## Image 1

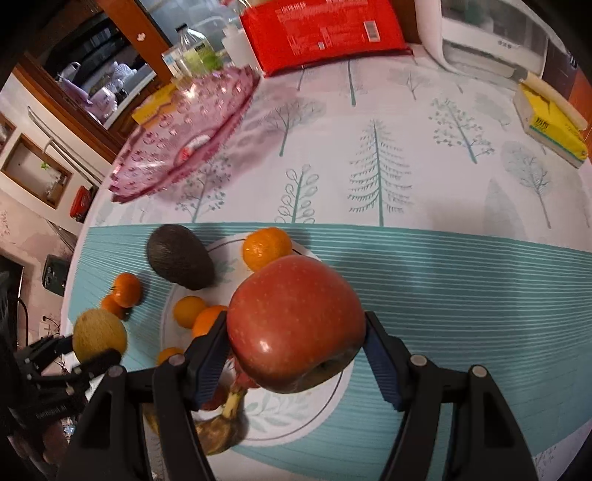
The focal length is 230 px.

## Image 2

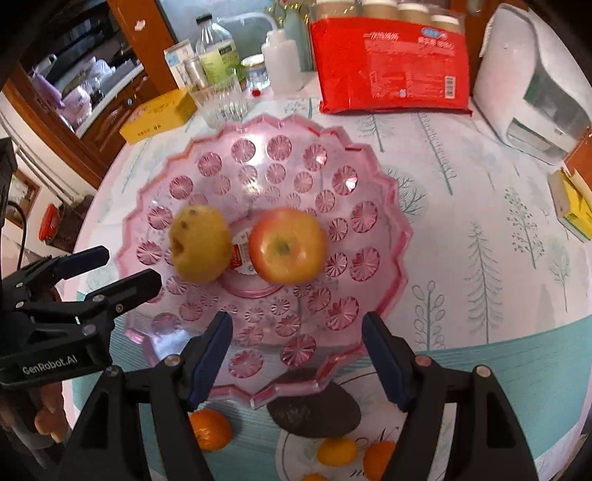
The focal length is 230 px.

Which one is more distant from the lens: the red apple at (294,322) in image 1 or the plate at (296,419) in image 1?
plate
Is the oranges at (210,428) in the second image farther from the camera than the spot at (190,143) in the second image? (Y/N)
N.
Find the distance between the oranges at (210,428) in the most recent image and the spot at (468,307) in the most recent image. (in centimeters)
28.2
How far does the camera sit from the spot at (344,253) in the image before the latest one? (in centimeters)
18.6
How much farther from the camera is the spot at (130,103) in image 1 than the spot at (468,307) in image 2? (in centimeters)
80.1
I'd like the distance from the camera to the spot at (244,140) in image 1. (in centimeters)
28.6
